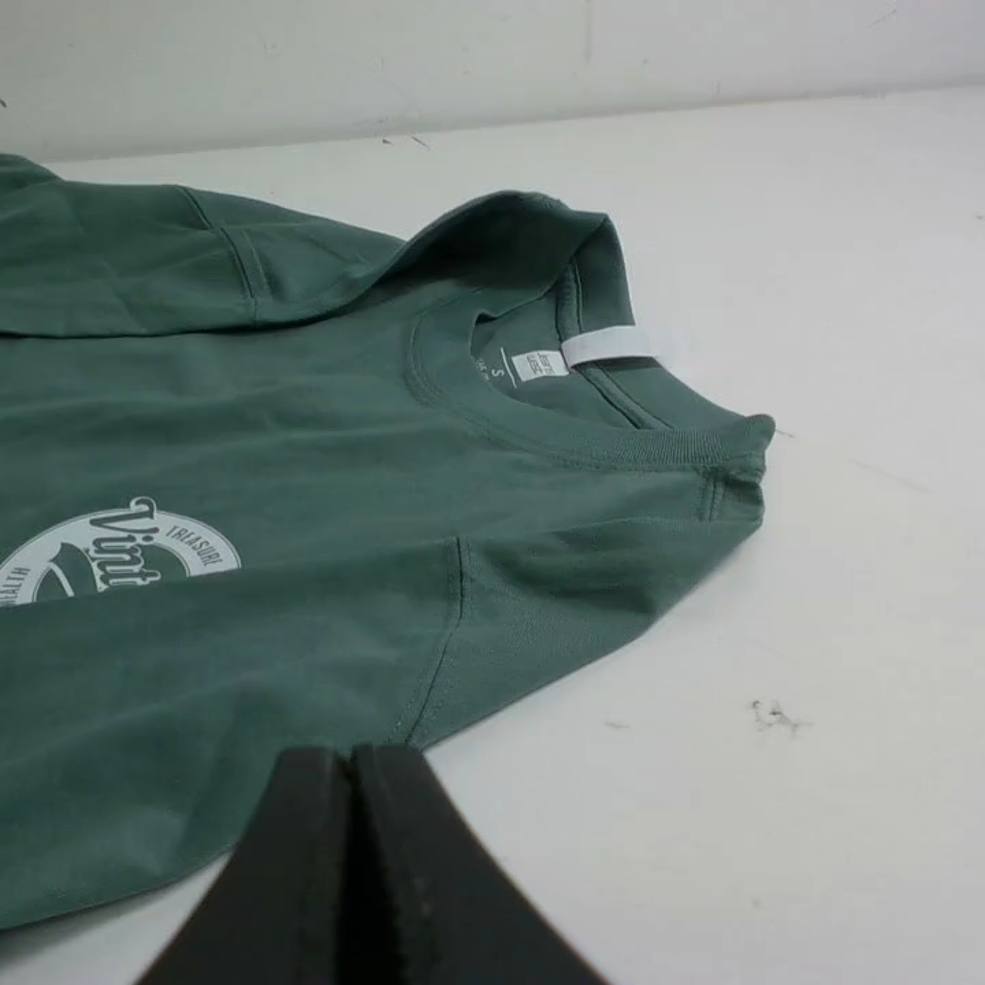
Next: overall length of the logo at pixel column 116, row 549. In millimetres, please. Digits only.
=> 73
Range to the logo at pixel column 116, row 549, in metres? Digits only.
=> 0.427
